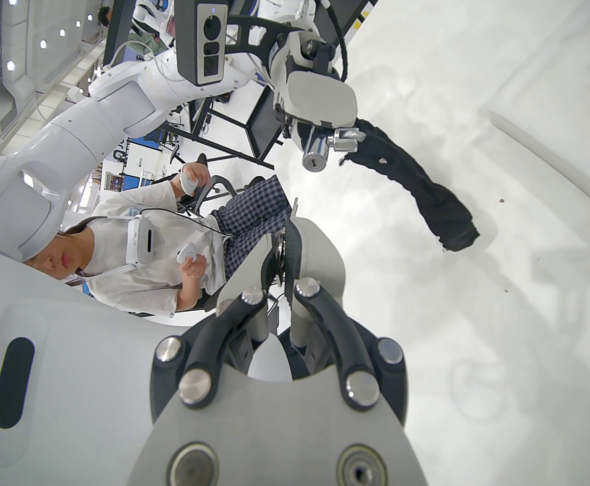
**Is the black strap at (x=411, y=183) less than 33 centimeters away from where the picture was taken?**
Yes

